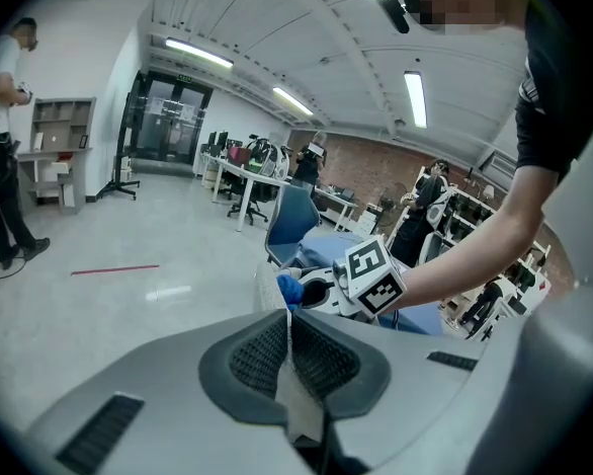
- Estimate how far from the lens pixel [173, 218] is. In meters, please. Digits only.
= 1.61
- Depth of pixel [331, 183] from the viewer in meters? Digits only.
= 4.35
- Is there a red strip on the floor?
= Yes, on the left.
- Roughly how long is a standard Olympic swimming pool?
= An Olympic swimming pool is 50 metres long.
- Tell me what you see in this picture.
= A wrist-level view shows gripper fingers holding a thin, flat object in a bright room with desks, a blue chair, several people and someone's arm beside a cube with black-and-white markers.
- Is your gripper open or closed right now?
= My gripper looks closed on a thin, flat object held between its fingers.
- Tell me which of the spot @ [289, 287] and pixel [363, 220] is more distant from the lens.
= pixel [363, 220]
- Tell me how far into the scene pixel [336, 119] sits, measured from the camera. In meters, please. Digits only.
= 3.81
